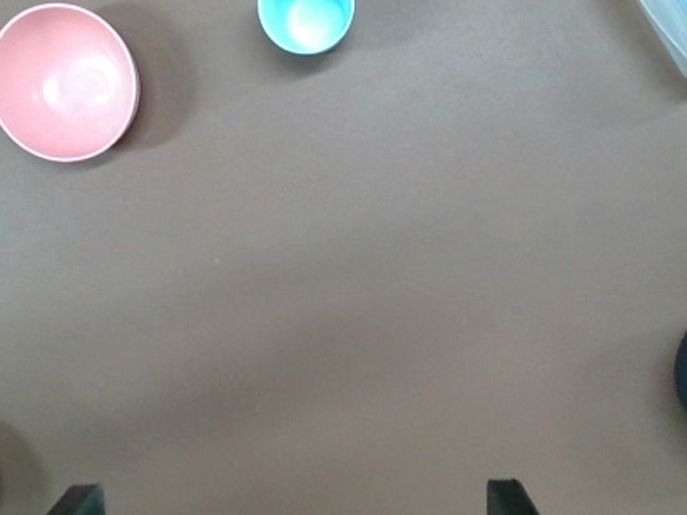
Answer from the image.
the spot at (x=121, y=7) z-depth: 58.7 centimeters.
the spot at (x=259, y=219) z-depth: 61.6 centimeters.
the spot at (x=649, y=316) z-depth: 60.9 centimeters.
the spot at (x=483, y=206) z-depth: 60.0 centimeters.
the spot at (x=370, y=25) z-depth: 57.6 centimeters.
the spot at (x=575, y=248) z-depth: 60.2 centimeters.
